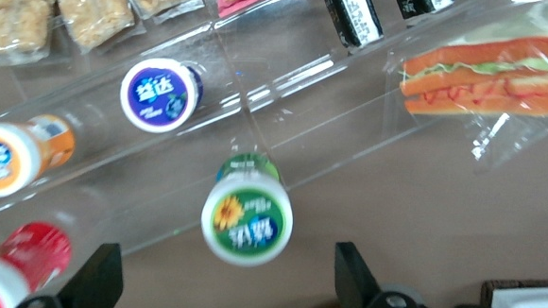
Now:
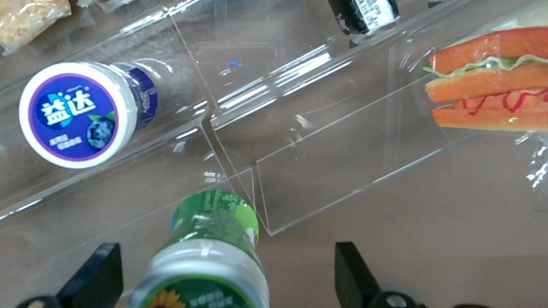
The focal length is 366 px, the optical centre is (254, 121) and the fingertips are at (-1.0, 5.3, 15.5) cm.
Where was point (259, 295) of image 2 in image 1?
[286, 204]
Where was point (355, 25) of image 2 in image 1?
[352, 40]
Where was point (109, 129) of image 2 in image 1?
[181, 105]
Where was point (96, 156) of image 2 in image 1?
[171, 123]
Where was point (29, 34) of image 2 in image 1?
[101, 39]
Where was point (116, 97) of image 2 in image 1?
[187, 83]
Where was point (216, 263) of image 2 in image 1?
[261, 181]
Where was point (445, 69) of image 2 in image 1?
[412, 72]
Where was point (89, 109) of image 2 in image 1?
[169, 90]
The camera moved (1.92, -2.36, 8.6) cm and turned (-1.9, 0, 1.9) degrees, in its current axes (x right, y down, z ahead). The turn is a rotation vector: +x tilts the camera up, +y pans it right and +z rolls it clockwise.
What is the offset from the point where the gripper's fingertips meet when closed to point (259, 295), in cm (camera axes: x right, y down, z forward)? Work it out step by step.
Match in image 1: (286, 204)
Lens distortion: small
Without the rotation = (286, 204) rotated by (1.9, 0, -1.9) degrees = (288, 190)
Shift in y = 190 − 295 = -105 px
Pixels from centre = 190 − 121 = 69 px
Depth = (focal length × move down − pixels from centre × move ahead) ÷ shift = (366 × (-2.36) − 69 × 8.6) ÷ (-105) = (-863.76 − 593.4) ÷ (-105) = -1457.16 ÷ (-105) = 13.9 cm
Right of the camera = (x − centre x) × depth ÷ focal length = (259 − 254) × 13.9 ÷ 366 = 0.2 cm
Down from the camera = (y − centre y) × depth ÷ focal length = (295 − 121) × 13.9 ÷ 366 = 6.6 cm
Offset = (right, down, depth) − fingertips = (0.2, 6.6, 13.9) − (-1.0, 5.3, 15.5) = (1.2, 1.3, -1.6) cm
Between the fingers? maybe
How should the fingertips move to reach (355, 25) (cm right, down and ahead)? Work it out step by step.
Match in image 1: (352, 40)
Lens distortion: small
Without the rotation = (352, 40) rotated by (1.9, 0, -1.9) degrees = (350, 24)
Shift in x = 350 − 355 = -5 px, too small to triangulate
Estimated depth ≈ 21.5 cm
Right of the camera = (x − centre x) × depth ÷ focal length = (355 − 254) × 21.5 ÷ 366 = 5.9 cm
Down from the camera = (y − centre y) × depth ÷ focal length = (25 − 121) × 21.5 ÷ 366 = -5.6 cm
Offset = (right, down, depth) − fingertips = (5.9, -5.6, 21.5) − (-1.0, 5.3, 15.5) = (6.9, -10.9, 6.0) cm
Between the fingers? no
